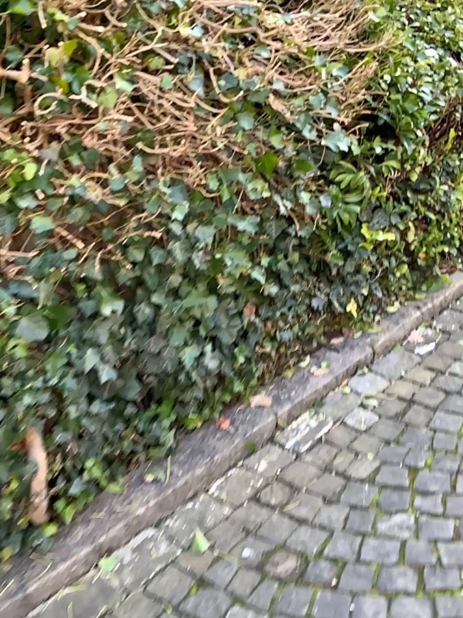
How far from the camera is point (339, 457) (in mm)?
2479

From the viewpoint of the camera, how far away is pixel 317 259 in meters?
2.80

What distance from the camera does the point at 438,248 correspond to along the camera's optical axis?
11.1 ft

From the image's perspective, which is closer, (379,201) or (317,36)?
(317,36)

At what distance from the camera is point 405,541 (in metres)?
2.13

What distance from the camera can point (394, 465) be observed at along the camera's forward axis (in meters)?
2.43

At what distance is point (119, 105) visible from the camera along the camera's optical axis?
6.61ft

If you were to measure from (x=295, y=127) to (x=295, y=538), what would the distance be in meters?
1.27

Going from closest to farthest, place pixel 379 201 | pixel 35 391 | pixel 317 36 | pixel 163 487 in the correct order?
1. pixel 35 391
2. pixel 163 487
3. pixel 317 36
4. pixel 379 201

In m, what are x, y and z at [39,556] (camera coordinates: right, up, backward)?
(-0.51, -0.66, -2.12)

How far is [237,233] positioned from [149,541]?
948mm

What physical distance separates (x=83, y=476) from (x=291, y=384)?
87 cm

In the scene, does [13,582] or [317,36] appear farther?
[317,36]

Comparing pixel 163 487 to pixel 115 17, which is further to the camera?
pixel 163 487

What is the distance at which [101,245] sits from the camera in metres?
2.17

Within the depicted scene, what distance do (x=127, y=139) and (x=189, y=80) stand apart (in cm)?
39

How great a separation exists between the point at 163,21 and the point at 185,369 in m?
1.04

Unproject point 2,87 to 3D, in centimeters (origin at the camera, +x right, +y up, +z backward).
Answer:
(-57, 55, -191)

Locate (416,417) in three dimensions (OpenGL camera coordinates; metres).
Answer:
(0.63, -0.37, -2.64)

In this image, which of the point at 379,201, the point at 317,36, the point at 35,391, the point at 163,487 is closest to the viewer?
the point at 35,391

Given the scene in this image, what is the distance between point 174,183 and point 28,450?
0.83 meters

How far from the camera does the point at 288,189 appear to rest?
2587 millimetres

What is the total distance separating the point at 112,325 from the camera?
7.12ft
